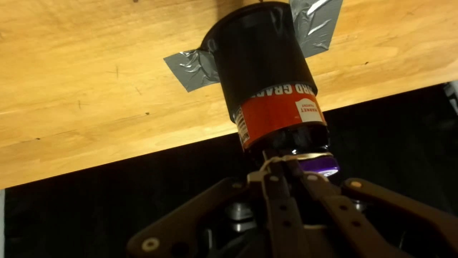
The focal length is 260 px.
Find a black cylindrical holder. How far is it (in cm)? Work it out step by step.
Location: (250, 41)
Edge pixels: (217, 71), (298, 44)
Size in the image = √((298 - 217)² + (71 - 44)²) = 85 px
True size ≈ 7.3 cm
Distance from the camera = focal length · true size / size in the image = 260 · 7.3 / 85 = 22.3 cm
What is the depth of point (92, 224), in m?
0.732
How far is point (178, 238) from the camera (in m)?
0.087
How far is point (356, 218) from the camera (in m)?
0.091
